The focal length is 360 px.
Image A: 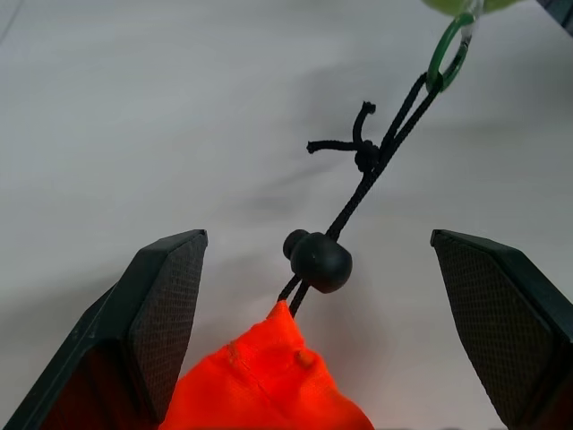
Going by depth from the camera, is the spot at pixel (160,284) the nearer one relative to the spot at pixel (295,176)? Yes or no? yes
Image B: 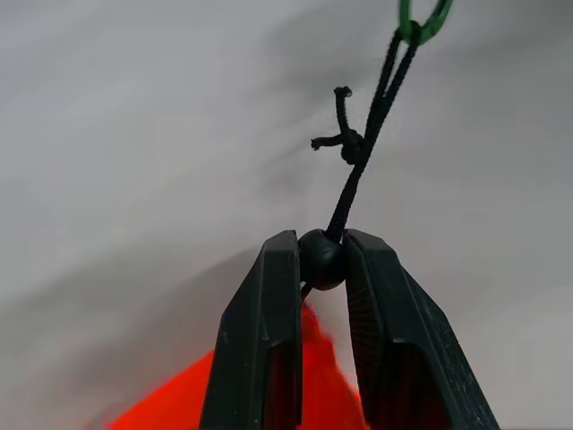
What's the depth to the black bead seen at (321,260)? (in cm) 9.3cm.
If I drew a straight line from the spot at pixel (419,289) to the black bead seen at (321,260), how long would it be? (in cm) Just about 2.8cm.
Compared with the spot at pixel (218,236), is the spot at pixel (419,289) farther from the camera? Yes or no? no
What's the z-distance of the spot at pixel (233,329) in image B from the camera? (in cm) Around 6.4cm.
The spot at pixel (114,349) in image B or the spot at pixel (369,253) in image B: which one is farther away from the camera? That would be the spot at pixel (114,349) in image B.
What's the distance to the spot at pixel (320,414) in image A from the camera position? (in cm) About 9.2cm.
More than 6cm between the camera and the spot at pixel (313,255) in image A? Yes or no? yes
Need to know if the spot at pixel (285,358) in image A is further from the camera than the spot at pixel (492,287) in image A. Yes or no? yes
